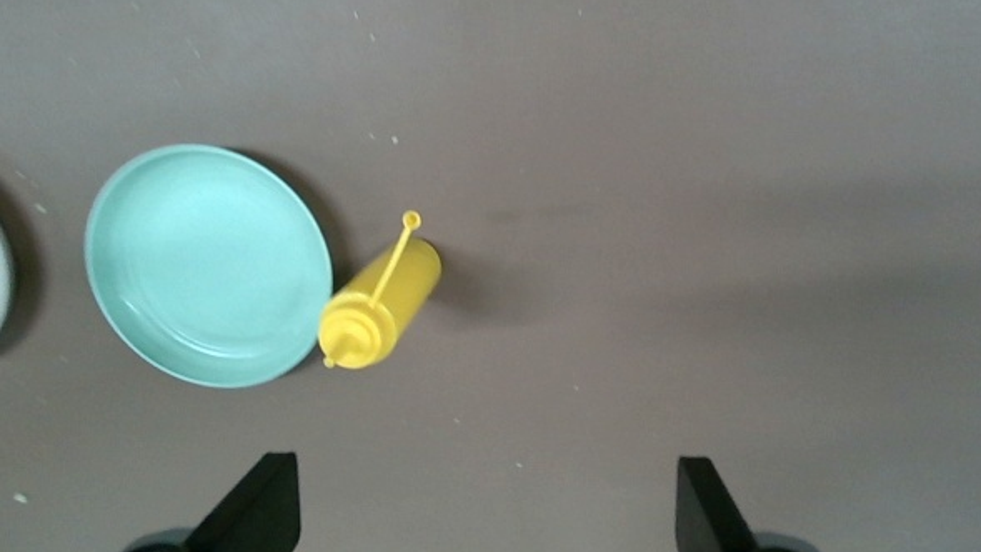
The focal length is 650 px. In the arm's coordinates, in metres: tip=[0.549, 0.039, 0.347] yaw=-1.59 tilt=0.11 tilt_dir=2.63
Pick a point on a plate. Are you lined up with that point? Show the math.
Plate: at (205, 254)
Where the gripper would land: (543, 217)
Error right in the image ≈ -0.275 m
Error up in the image ≈ -0.031 m
Image right, in the arm's axes = (cos(yaw), sin(yaw)) = (cos(-1.59), sin(-1.59)) = (-0.019, -1.000)
Image up, in the arm's axes = (-sin(yaw), cos(yaw)) = (1.000, -0.019)
Move = error right × image right + error up × image up = -0.275 × (-0.019, -1.000) + (-0.031) × (1.000, -0.019) = (-0.026, 0.276) m
New position = tip + move = (0.549, 0.039) + (-0.026, 0.276) = (0.523, 0.315) m
Length of the move = √((-0.026)² + 0.276²) = 0.277 m
Lined up (within 0.02 m)? 0.277 ≥ 0.02, so no
